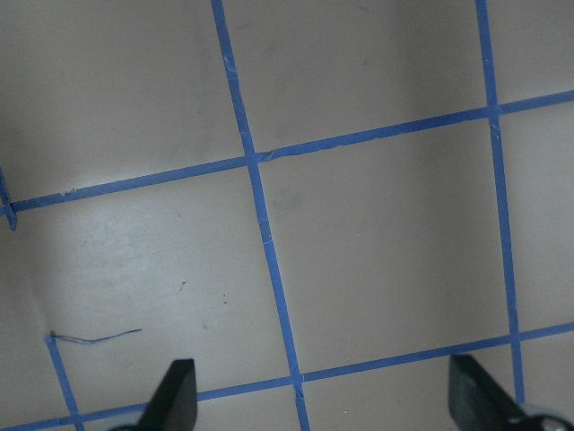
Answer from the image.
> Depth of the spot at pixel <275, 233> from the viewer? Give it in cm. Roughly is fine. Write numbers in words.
Forty-two centimetres.
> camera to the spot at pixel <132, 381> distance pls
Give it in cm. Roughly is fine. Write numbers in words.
Forty-five centimetres.
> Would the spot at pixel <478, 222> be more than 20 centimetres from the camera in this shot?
Yes.
